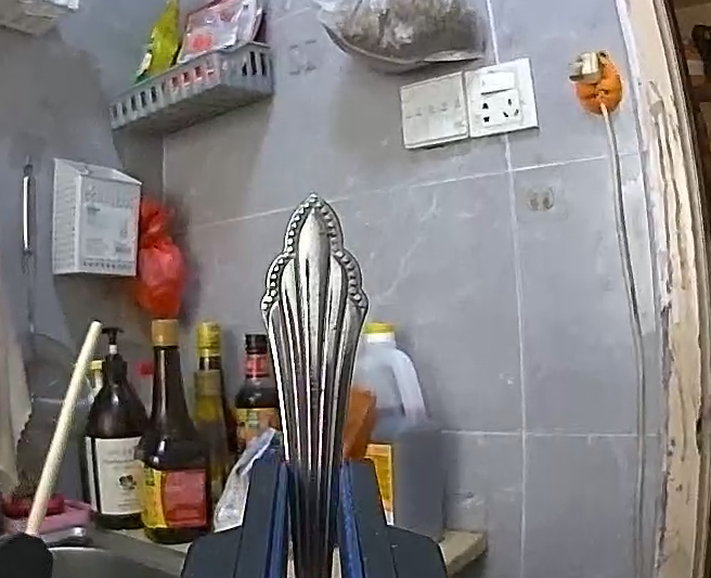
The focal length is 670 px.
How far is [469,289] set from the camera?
76.3 centimetres

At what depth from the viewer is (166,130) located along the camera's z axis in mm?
1027

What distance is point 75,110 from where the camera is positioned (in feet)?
3.029

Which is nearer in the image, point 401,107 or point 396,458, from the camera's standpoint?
point 396,458

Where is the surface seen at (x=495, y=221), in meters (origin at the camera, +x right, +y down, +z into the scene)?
(0.161, -0.077, 0.750)

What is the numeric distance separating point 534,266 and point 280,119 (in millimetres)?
427

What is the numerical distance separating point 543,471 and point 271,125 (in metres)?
0.596

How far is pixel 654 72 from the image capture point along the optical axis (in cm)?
66.3

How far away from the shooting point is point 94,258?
861mm

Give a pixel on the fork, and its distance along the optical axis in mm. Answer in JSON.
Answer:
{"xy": [309, 406], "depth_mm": 118}

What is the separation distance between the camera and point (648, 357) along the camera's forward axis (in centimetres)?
65.4

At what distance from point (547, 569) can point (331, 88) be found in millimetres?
670

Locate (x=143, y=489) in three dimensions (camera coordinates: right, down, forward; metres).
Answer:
(-0.248, 0.238, 0.736)

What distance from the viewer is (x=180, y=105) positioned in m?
0.923

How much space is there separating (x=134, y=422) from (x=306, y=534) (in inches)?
29.84

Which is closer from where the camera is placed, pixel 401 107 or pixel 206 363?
pixel 401 107

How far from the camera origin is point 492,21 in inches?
29.76

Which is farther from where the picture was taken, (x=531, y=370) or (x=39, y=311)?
(x=39, y=311)
